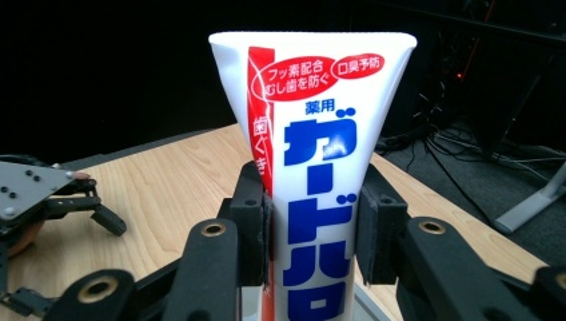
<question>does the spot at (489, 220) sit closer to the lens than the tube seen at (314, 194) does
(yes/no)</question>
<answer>no</answer>
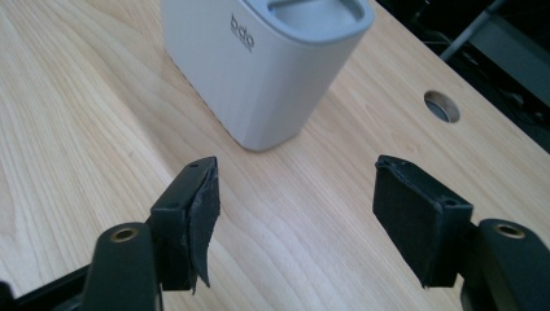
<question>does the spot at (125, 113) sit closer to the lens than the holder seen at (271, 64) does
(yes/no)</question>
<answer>no</answer>
